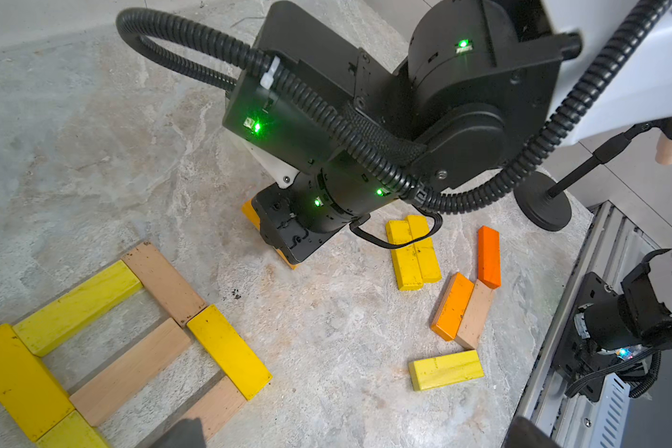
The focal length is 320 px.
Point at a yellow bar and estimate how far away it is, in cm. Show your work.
Position in the image: (245, 369)
Edges: (198, 314), (261, 389)
Apparent size = sqrt((261 - 198)^2 + (389 - 314)^2) = 98 px
Actual size: about 8.8 cm
Depth = focal length * actual size / apparent size = 320 * 8.8 / 98 = 28.7 cm
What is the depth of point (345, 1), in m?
0.651
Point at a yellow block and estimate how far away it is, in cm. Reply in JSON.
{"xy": [17, 379], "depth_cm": 24.3}
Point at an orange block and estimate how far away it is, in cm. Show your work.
Position in the image: (488, 236)
Edges: (489, 227), (489, 287)
Apparent size = 287 - 227 = 60 px
Actual size: about 9.0 cm
Depth = focal length * actual size / apparent size = 320 * 9.0 / 60 = 48.0 cm
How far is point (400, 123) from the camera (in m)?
0.174
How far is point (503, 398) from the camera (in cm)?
38.7
